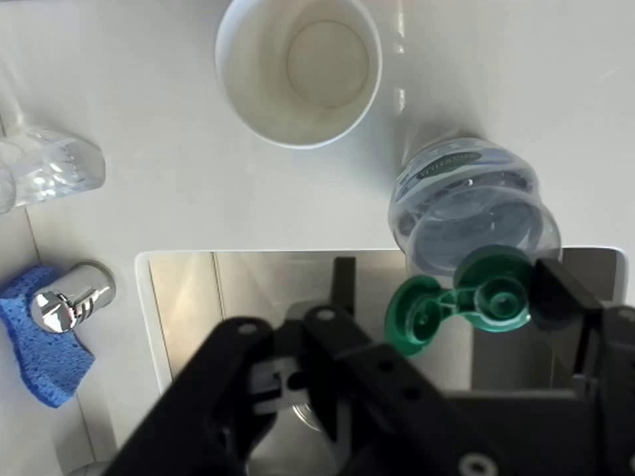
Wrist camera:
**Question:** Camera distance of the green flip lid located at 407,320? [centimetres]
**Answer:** around 16.4 cm

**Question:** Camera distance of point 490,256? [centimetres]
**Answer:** around 16.8 cm

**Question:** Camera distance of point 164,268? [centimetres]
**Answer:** around 50.9 cm

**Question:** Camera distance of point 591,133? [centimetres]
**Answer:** around 34.1 cm

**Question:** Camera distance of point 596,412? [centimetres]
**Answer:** around 8.5 cm

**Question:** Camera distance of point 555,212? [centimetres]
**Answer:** around 36.4 cm

